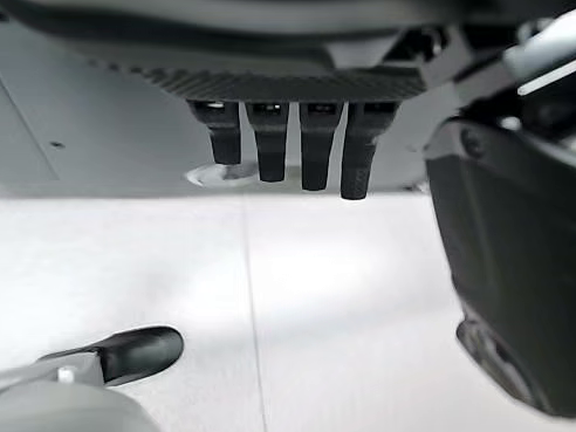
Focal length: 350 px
Prompt: Which object lies further away from the lens, the surface at (x=434, y=193) or the surface at (x=219, y=297)?
Response: the surface at (x=219, y=297)

Prompt: Is the surface at (x=109, y=245) at less than 78 cm from the camera? Write 1 for yes and 0 for no.
Response: 1

Prompt: please estimate depth for the surface at (x=180, y=249)
Response: around 57.6 cm

Prompt: Which has the larger depth value, the surface at (x=68, y=224) or the surface at (x=488, y=173)?
Response: the surface at (x=68, y=224)

Prompt: Does the surface at (x=21, y=107) fall at a range of less than 50 cm from the camera? Write 1 for yes and 0 for no.
Response: 1

Prompt: The surface at (x=488, y=173) is how far from the surface at (x=68, y=224)?
Response: around 58.8 cm

